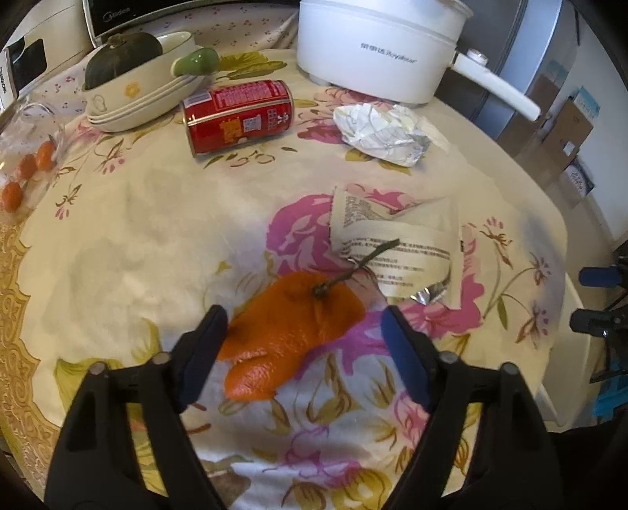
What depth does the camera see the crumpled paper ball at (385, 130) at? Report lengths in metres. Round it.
0.15 m.
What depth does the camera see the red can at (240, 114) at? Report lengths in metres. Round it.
0.15 m.
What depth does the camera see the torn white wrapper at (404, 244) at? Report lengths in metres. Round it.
0.13 m.
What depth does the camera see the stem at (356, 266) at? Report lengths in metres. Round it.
0.13 m.
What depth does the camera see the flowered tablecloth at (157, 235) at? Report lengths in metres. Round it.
0.14 m.
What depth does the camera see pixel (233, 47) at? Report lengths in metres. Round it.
0.30 m.
